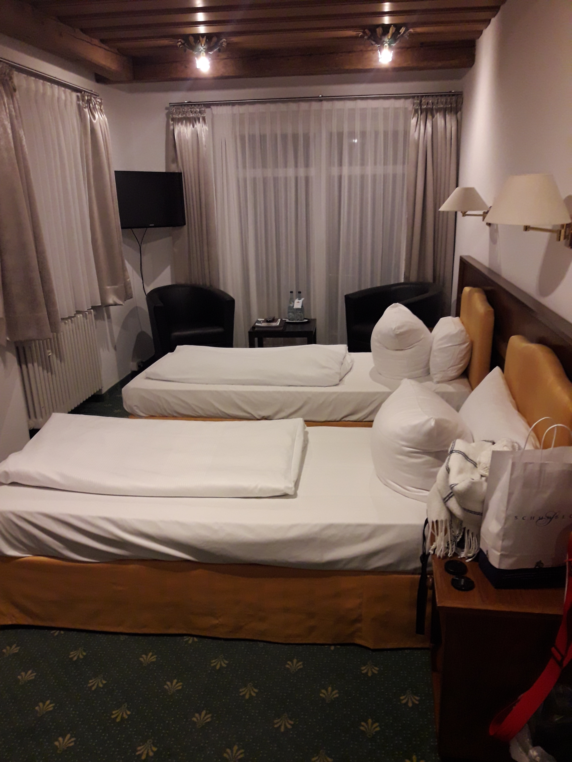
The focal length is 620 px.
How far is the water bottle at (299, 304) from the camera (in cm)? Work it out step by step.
Edges: (298, 290), (299, 321)
True size ≈ 27.5 cm
Apparent size = √((299 - 298)² + (321 - 290)²) = 31 px
Distance = focal length × true size / apparent size = 620 × 27.5 / 31 = 550.0 cm
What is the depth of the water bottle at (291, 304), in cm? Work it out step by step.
Edges: (291, 290), (291, 321)
True size ≈ 28.1 cm
Apparent size = 321 - 290 = 31 px
Distance = focal length × true size / apparent size = 620 × 28.1 / 31 = 562.0 cm
